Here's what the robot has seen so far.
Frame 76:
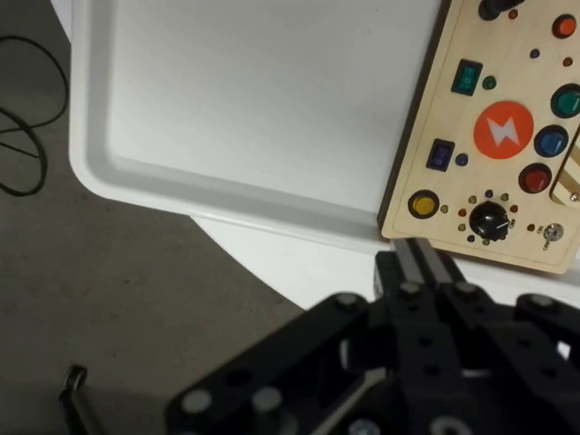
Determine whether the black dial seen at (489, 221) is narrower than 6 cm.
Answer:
yes
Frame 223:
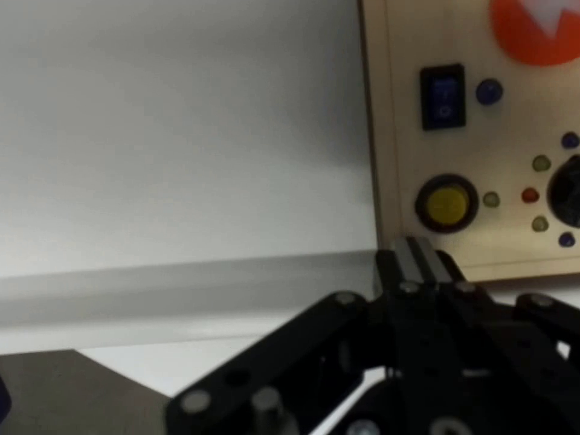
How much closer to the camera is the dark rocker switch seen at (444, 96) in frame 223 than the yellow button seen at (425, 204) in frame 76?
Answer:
17.9 cm
